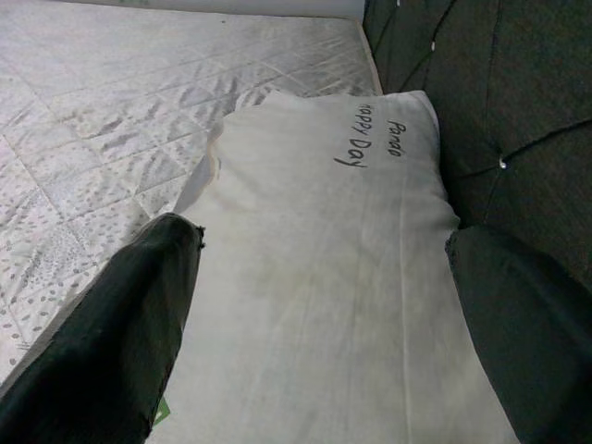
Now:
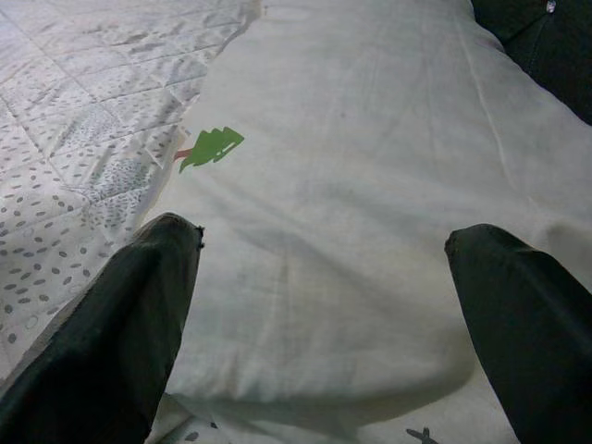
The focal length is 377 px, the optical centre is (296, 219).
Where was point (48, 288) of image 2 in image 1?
out of view
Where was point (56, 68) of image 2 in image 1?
[27, 176]
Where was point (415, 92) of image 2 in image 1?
[340, 361]
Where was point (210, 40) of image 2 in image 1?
[184, 126]
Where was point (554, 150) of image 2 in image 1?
out of view
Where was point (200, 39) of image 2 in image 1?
[174, 125]
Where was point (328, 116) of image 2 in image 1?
[251, 394]
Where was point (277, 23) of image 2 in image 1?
[224, 206]
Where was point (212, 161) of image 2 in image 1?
hidden
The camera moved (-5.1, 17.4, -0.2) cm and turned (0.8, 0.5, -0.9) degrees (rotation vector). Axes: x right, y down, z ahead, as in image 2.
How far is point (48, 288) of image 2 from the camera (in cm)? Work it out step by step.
In image 1: out of view, so can't triangulate
Depth ≈ 31.9 cm
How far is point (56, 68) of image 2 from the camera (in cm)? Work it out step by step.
In image 1: (27, 176)
Lens distortion: small
Corrected for the turn = (27, 176) rotated by (-0.8, -0.5, 0.9) degrees = (23, 177)
Disparity in y = 177 - 68 = 109 px
Pixels from centre = 177 - 219 = -42 px
Depth = (focal length * move down - pixels from centre * move ahead) / disparity = (377 * 17.4 - (-42) * (-0.2)) / 109 = (6559.8 - 8.4) / 109 = 6551.4 / 109 = 60.1 cm
